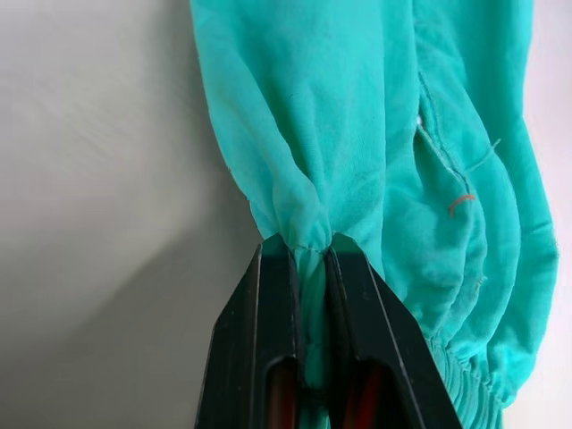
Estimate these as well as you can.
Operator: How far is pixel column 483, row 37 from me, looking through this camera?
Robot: Around 16.6 cm
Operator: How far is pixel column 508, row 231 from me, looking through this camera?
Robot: Around 14.7 cm
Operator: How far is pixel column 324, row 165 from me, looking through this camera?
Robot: Around 9.2 cm
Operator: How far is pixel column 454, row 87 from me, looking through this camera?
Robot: Around 15.5 cm
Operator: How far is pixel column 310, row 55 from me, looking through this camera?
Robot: Around 8.9 cm
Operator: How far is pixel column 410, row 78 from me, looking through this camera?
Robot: Around 13.2 cm
